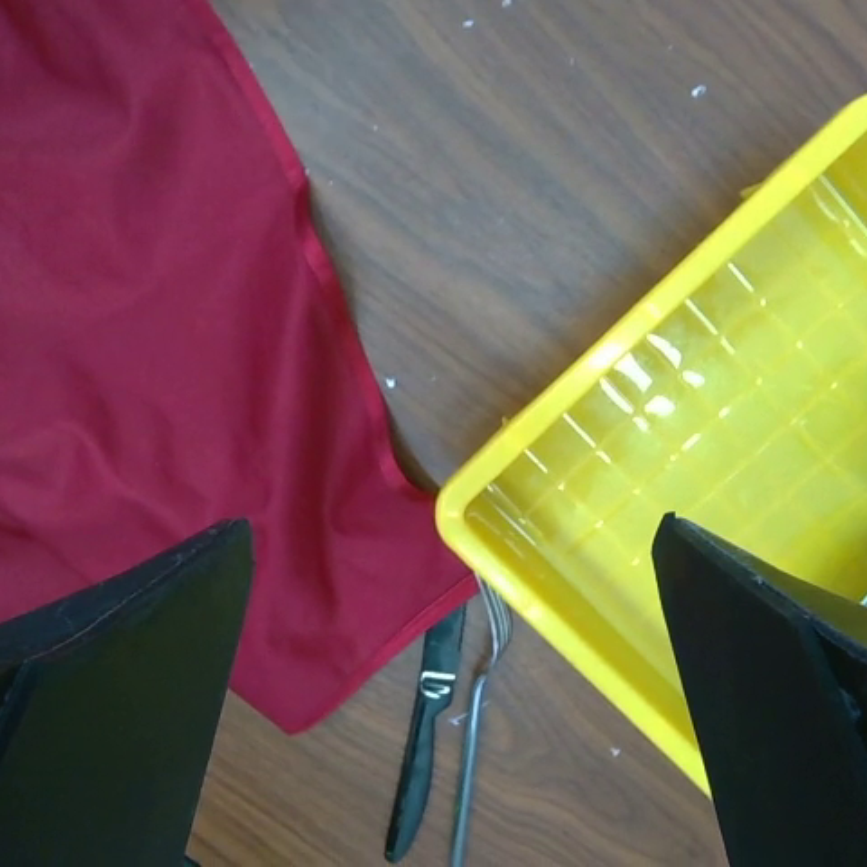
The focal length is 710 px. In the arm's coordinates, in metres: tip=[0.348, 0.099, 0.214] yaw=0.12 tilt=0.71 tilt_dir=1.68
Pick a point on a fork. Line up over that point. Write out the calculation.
Fork: at (466, 766)
Going straight down, the gripper lands at: (455, 413)
Gap right in the picture ≈ 0.006 m
Gap up in the picture ≈ -0.195 m
Picture right, in the arm's axes = (cos(yaw), sin(yaw)) = (cos(0.12), sin(0.12)) = (0.993, 0.120)
Picture up, in the arm's axes = (-sin(yaw), cos(yaw)) = (-0.120, 0.993)
Move = gap right × picture right + gap up × picture up = 0.006 × (0.993, 0.120) + (-0.195) × (-0.120, 0.993) = (0.029, -0.193) m
New position = tip + move = (0.348, 0.099) + (0.029, -0.193) = (0.377, -0.094) m
Distance to move = √(0.029² + (-0.193)²) = 0.195 m
Lined up before the move (within 0.02 m)? 0.195 ≥ 0.02, so no
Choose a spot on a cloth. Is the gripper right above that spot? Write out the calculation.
Cloth: at (116, 362)
Going straight down, the gripper lands at: (455, 413)
Gap right in the picture ≈ -0.166 m
Gap up in the picture ≈ 0.026 m
Picture right, in the arm's axes = (cos(yaw), sin(yaw)) = (cos(0.12), sin(0.12)) = (0.993, 0.120)
Picture up, in the arm's axes = (-sin(yaw), cos(yaw)) = (-0.120, 0.993)
Move = gap right × picture right + gap up × picture up = -0.166 × (0.993, 0.120) + 0.026 × (-0.120, 0.993) = (-0.168, 0.006) m
New position = tip + move = (0.348, 0.099) + (-0.168, 0.006) = (0.180, 0.105) m
Distance to move = √((-0.168)² + 0.006²) = 0.168 m
Lined up (within 0.02 m)? 0.168 ≥ 0.02, so no
